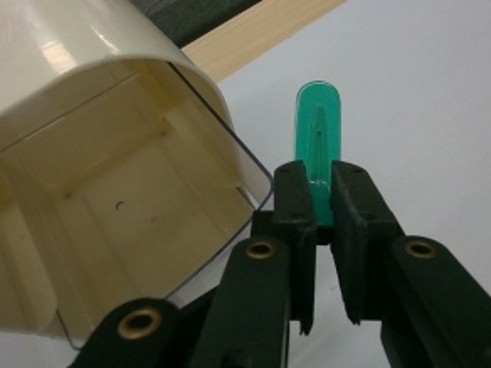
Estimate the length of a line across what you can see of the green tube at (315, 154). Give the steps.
Actual size: about 1.6 cm
Opposite edges: (295, 154), (340, 154)
Size in the image = 340 - 295 = 45 px
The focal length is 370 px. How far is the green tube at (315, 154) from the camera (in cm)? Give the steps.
Depth = focal length * actual size / size in the image = 370 * 1.6 / 45 = 13.2 cm
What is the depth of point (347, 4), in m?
0.433
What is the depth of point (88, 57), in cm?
10.2
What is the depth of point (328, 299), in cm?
26.7
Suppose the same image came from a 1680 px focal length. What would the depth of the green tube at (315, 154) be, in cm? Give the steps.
Depth = focal length * actual size / size in the image = 1680 * 1.6 / 45 = 59.7 cm
